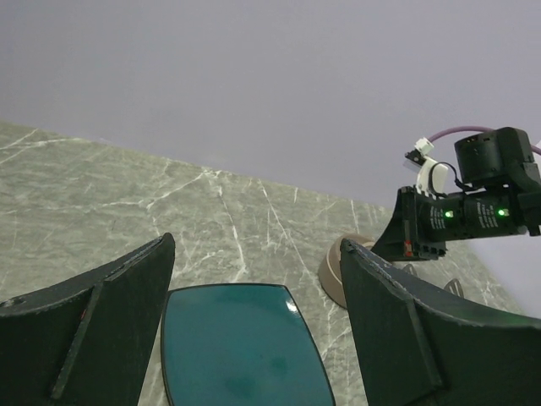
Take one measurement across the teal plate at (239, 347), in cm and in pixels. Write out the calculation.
Real size ≈ 18.6 cm
Edge pixels: (161, 344), (314, 344)
Apparent size = 314 − 161 = 153 px
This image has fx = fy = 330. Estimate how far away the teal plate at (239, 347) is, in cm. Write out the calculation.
Depth = focal length × real size ÷ apparent size = 330 × 18.6 ÷ 153 = 40.1 cm
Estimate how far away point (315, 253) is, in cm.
59.5
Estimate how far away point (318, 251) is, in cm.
59.9
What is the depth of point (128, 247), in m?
0.45
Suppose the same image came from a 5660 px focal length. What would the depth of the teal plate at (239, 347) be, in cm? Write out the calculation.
Depth = focal length × real size ÷ apparent size = 5660 × 18.6 ÷ 153 = 688.1 cm
